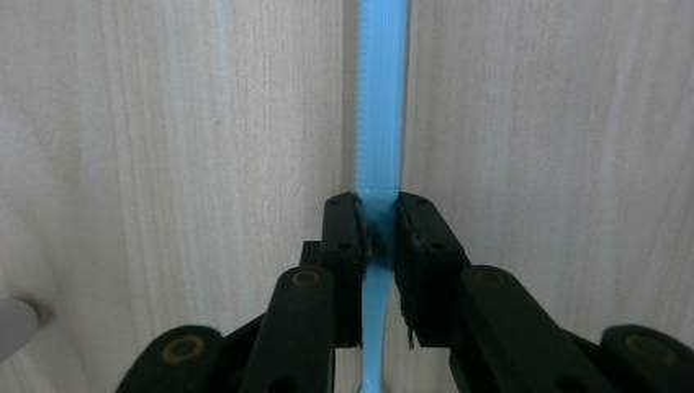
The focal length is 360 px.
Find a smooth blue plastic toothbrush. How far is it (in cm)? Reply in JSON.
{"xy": [380, 123], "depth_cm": 8.7}
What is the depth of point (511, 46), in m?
0.104
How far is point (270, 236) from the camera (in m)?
0.118
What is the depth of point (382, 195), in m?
0.091
